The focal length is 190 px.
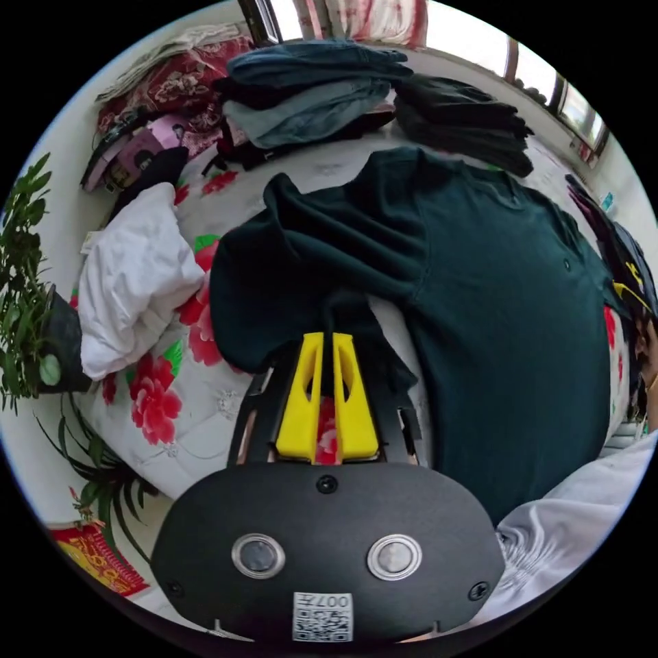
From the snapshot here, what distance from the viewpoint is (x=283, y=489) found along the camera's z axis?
4.5cm
